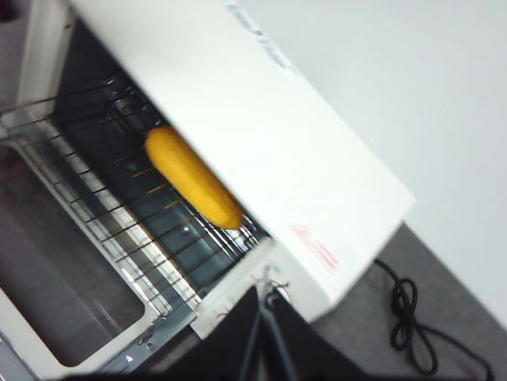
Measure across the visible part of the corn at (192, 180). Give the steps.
Real span ~ 13.3 cm
Edge pixels: (149, 130), (235, 229)
Apparent span = sqrt((235 - 149)**2 + (229 - 130)**2) = 131 px
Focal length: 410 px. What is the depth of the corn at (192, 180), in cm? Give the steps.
Distance from the camera = focal length * real span / apparent span = 410 * 13.3 / 131 = 41.6 cm
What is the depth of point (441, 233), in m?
0.77
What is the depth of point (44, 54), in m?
0.37
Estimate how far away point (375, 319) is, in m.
0.61
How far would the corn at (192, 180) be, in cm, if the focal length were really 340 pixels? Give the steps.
Distance from the camera = focal length * real span / apparent span = 340 * 13.3 / 131 = 34.5 cm
